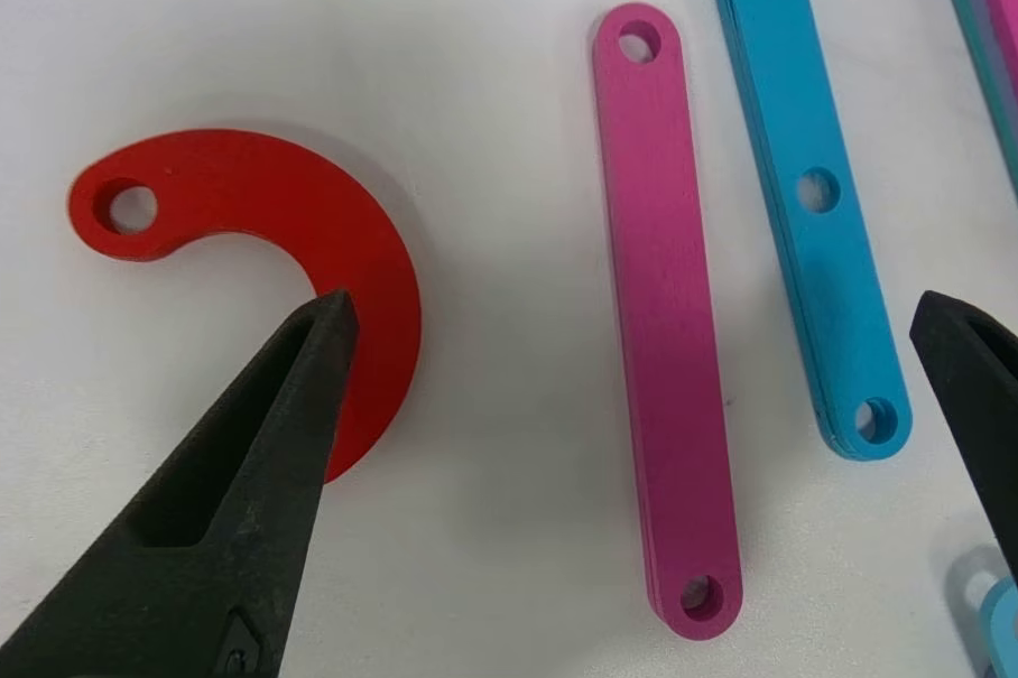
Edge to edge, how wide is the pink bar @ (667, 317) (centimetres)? 2.0 centimetres.
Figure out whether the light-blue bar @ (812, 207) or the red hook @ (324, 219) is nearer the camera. The red hook.
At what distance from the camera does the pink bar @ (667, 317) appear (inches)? 5.9 inches.
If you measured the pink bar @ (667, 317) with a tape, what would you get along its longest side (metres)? 0.133 metres.
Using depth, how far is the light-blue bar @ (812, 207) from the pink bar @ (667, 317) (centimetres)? 4.6 centimetres.
